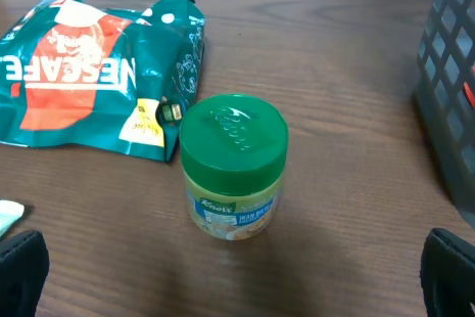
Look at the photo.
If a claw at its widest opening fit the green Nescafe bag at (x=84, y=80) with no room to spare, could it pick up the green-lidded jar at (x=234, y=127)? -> Yes.
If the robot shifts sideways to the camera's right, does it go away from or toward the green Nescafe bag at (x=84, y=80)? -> Away from.
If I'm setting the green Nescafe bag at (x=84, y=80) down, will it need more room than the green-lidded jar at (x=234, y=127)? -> Yes.
